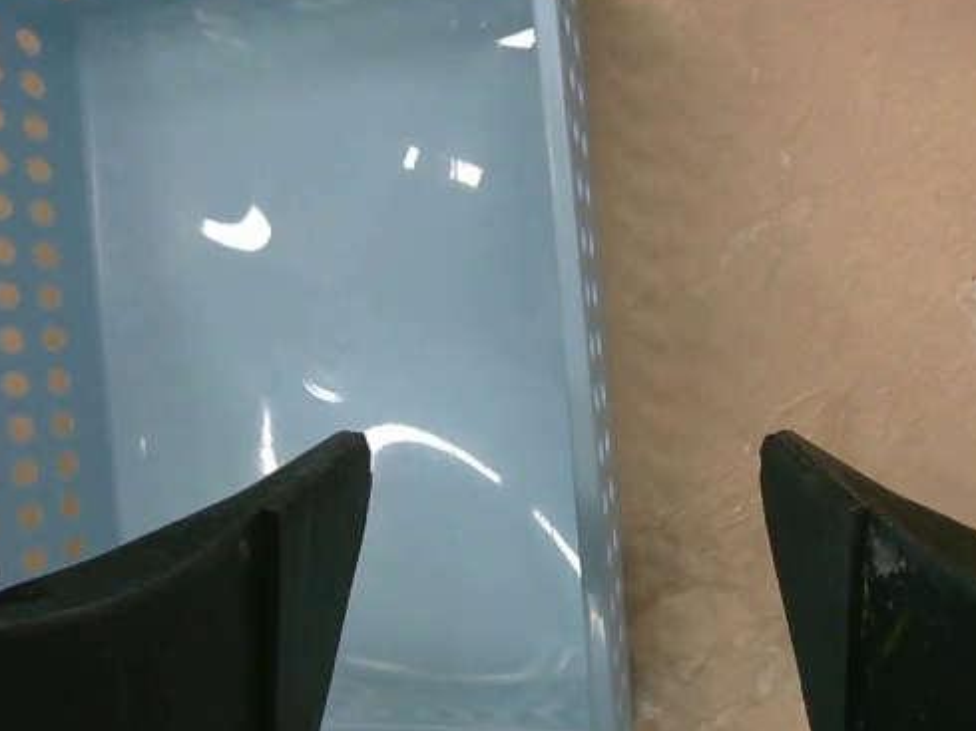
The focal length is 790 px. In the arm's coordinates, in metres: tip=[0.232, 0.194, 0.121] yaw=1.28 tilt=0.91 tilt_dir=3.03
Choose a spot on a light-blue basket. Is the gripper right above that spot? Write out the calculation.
Light-blue basket: pixel (259, 200)
Going straight down, the gripper lands at: (642, 413)
Gap right in the image ≈ -0.137 m
Gap up in the image ≈ 0.075 m
Image right, in the arm's axes = (cos(yaw), sin(yaw)) = (cos(1.28), sin(1.28)) = (0.287, 0.958)
Image up, in the arm's axes = (-sin(yaw), cos(yaw)) = (-0.958, 0.287)
Move = gap right × image right + gap up × image up = -0.137 × (0.287, 0.958) + 0.075 × (-0.958, 0.287) = (-0.111, -0.110) m
Target = tip + move = (0.232, 0.194) + (-0.111, -0.110) = (0.121, 0.084) m
Distance to move = √((-0.111)² + (-0.110)²) = 0.156 m
Lined up (within 0.02 m)? 0.156 ≥ 0.02, so no
